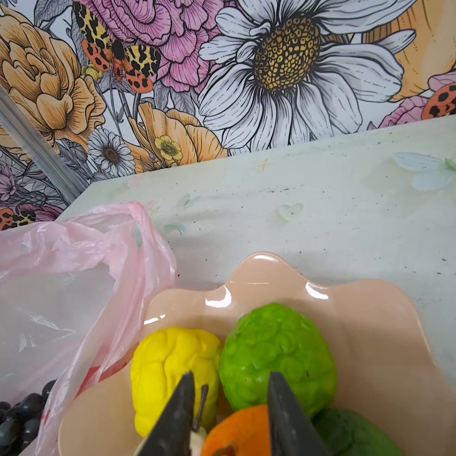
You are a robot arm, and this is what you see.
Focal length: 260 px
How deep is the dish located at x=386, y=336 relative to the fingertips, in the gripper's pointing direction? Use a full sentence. The approach depth from the fingertips to the dish located at x=386, y=336 is about 54 mm.
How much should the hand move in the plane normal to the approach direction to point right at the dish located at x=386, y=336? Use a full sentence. It's 98 mm to the right and 32 mm down in the gripper's frame.
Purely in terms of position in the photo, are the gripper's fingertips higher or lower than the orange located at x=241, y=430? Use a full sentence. In the photo, the gripper's fingertips appear higher than the orange located at x=241, y=430.
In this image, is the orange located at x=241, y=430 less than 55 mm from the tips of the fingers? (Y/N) Y.
